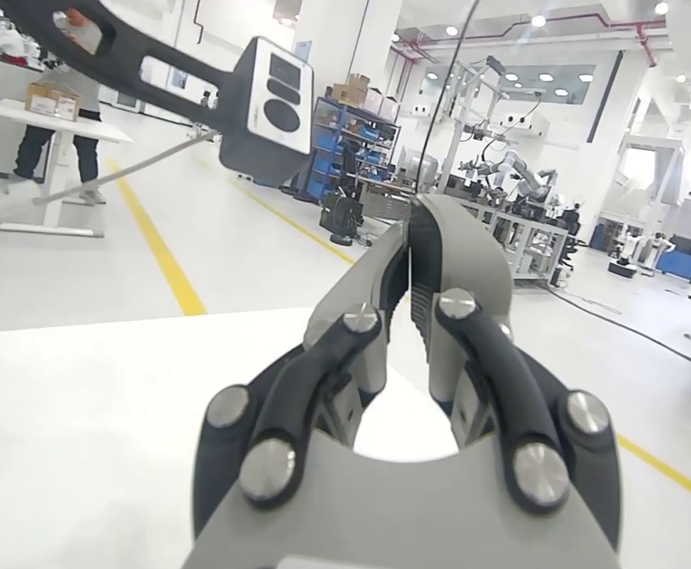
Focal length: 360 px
is point column 349, row 178 more distant from the lens than point column 620, row 180
(Y/N)

N

Tell me: point column 38, row 277 or point column 443, row 54, which is nearer the camera?

point column 38, row 277

Ranking point column 607, row 188 and point column 347, row 40 by distance from the camera, which comes out farther?

point column 607, row 188

In the actual world, point column 443, row 54 is how far from point column 607, row 188?

13.9 feet

